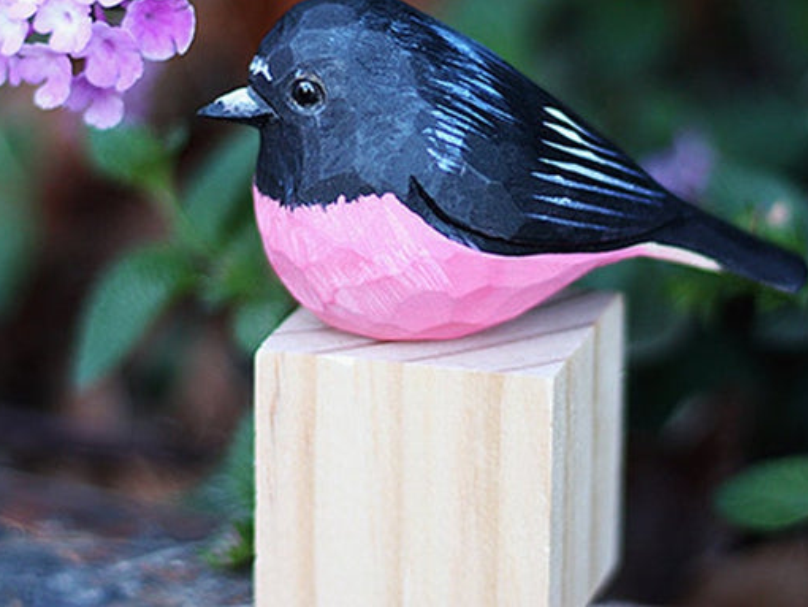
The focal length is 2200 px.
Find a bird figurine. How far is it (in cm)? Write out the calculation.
Pixel: (445, 181)
Endpoints: (208, 105), (792, 290)
Span in pixels = √((792 − 208)² + (290 − 105)²) = 613 px
Real span ≈ 8.0 cm
Depth = focal length × real span ÷ span in pixels = 2200 × 8.0 ÷ 613 = 28.7 cm
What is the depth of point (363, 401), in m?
0.290
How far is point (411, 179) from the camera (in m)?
0.282
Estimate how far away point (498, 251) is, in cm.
28.7
